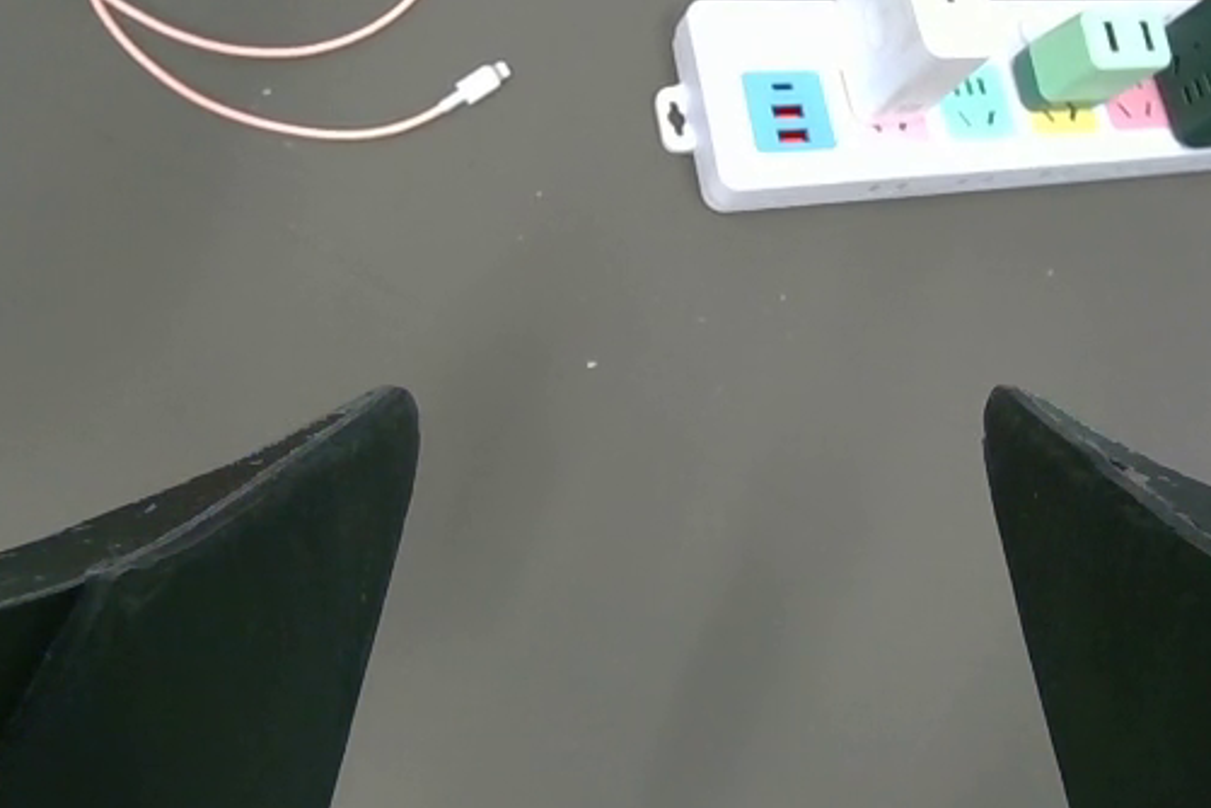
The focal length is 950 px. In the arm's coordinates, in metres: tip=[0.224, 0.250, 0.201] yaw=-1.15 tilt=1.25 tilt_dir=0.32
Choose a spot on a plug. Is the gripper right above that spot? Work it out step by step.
Plug: at (924, 27)
Going straight down, the gripper lands at: (539, 524)
Gap right in the image: about 0.106 m
Gap up in the image: about 0.159 m
Image right, in the arm's axes = (cos(yaw), sin(yaw)) = (cos(-1.15), sin(-1.15)) = (0.408, -0.913)
Image up, in the arm's axes = (-sin(yaw), cos(yaw)) = (0.913, 0.408)
Move = gap right * image right + gap up * image up = 0.106 * (0.408, -0.913) + 0.159 * (0.913, 0.408) = (0.188, -0.032) m
Target = tip + move = (0.224, 0.250) + (0.188, -0.032) = (0.412, 0.218) m
Length of the move = sqrt(0.188^2 + (-0.032)^2) = 0.191 m
Lined up (within 0.02 m)? 0.191 >= 0.02, so no
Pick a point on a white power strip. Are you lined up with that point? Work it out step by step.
White power strip: at (740, 49)
Going straight down, the gripper lands at: (539, 524)
Gap right in the image: about 0.058 m
Gap up in the image: about 0.174 m
Image right, in the arm's axes = (cos(yaw), sin(yaw)) = (cos(-1.15), sin(-1.15)) = (0.408, -0.913)
Image up, in the arm's axes = (-sin(yaw), cos(yaw)) = (0.913, 0.408)
Move = gap right * image right + gap up * image up = 0.058 * (0.408, -0.913) + 0.174 * (0.913, 0.408) = (0.183, 0.018) m
Target = tip + move = (0.224, 0.250) + (0.183, 0.018) = (0.407, 0.268) m
Length of the move = sqrt(0.183^2 + 0.018^2) = 0.184 m
Lined up (within 0.02 m)? 0.184 >= 0.02, so no
